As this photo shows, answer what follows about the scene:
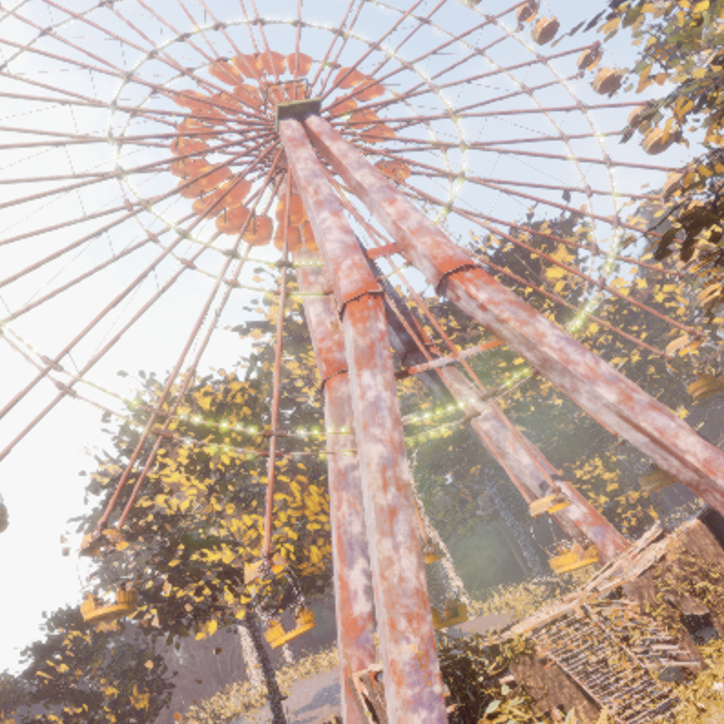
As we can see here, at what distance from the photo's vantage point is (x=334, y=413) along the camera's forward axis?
25.7 meters

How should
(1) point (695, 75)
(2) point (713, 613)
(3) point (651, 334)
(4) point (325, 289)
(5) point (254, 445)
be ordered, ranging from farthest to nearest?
1. (3) point (651, 334)
2. (5) point (254, 445)
3. (4) point (325, 289)
4. (2) point (713, 613)
5. (1) point (695, 75)

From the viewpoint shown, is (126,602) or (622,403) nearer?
(126,602)

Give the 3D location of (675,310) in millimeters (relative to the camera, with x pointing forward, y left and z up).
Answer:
(46829, -23786, 3862)

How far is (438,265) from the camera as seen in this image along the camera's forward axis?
2321 cm

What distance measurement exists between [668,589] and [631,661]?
3.83 m

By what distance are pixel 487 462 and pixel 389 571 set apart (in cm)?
3929

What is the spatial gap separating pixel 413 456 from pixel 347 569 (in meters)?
41.1

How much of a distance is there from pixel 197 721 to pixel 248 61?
167 ft

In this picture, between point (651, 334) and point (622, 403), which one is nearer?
point (622, 403)

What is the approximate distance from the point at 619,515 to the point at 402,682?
30.2 metres

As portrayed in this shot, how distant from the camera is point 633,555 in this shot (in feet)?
84.7

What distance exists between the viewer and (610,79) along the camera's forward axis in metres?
37.3

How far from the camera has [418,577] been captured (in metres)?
16.1

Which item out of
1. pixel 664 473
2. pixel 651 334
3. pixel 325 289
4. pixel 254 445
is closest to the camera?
pixel 664 473

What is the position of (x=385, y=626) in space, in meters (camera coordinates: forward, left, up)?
(15.30, -0.57, -6.99)

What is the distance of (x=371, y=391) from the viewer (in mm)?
19195

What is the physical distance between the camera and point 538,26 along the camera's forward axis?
38848 millimetres

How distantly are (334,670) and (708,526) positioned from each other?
42156 millimetres

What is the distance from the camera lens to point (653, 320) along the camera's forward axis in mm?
46548

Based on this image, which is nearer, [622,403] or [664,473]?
[622,403]

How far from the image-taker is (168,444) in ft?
105

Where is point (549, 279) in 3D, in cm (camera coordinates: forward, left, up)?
(5119, -1571, 693)
